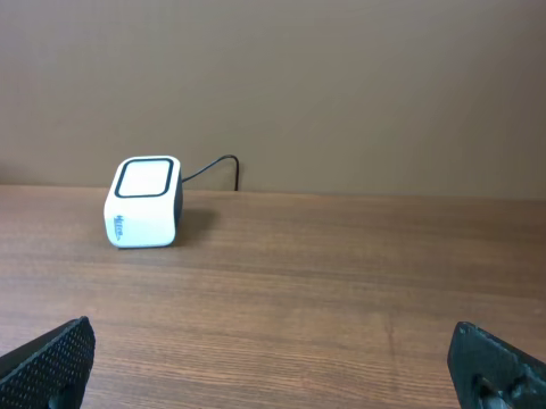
Query: Report the depth difference of the spot at (281, 183) with respect to the spot at (484, 317).
Result: about 27.4 centimeters
Query: Roughly how far is the spot at (182, 276) from the spot at (484, 317) in the actual scene?
Result: about 31.9 centimeters
Query: For the spot at (116, 130) and the spot at (167, 202), whose distance to the camera is larger?
Result: the spot at (116, 130)
